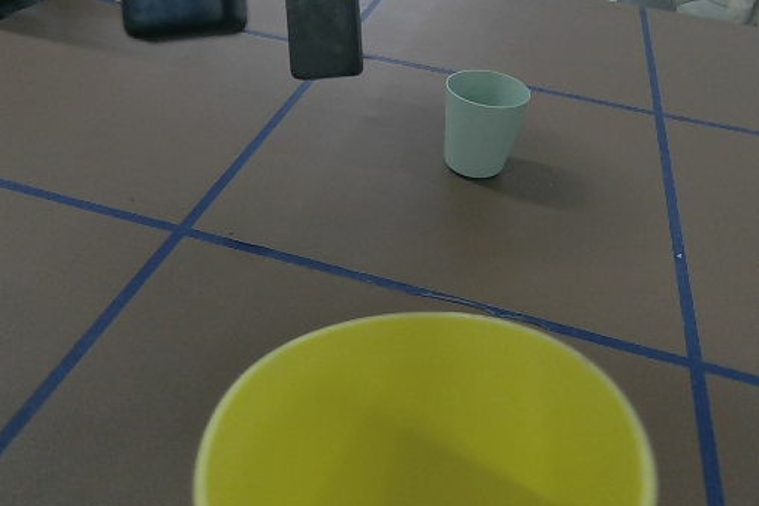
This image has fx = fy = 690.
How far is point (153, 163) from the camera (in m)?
0.629
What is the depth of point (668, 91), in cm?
86.1
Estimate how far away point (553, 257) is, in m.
0.572
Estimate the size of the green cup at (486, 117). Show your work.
Real size ≈ 10.3 cm
Edge pixels: (485, 177), (488, 71)
Apparent size = √((488 - 485)² + (177 - 71)²) = 106 px
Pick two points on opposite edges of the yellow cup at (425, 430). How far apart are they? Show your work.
Real size ≈ 8.3 cm
Edge pixels: (206, 430), (643, 430)
Apparent size = 643 - 206 = 437 px
